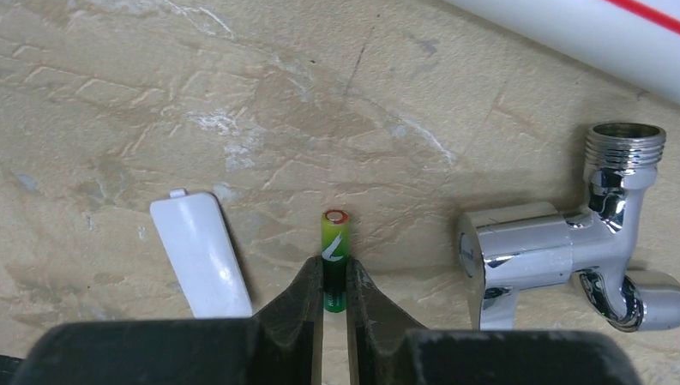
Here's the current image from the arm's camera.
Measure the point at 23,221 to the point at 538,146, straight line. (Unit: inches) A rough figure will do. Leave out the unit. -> 8
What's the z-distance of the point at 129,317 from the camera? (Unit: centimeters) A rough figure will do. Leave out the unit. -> 17
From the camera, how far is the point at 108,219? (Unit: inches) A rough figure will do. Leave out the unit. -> 6
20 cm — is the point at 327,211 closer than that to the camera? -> yep
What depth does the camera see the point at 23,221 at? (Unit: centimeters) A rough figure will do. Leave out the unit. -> 15
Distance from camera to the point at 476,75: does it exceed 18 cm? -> nope
